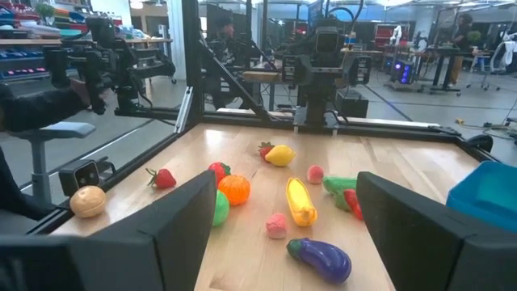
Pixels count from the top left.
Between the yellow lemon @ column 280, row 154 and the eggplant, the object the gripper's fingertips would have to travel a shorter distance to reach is the eggplant.
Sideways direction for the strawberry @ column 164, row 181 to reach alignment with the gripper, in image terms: right.
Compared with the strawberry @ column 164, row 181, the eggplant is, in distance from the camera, closer.
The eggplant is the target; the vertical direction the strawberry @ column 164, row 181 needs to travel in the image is down.
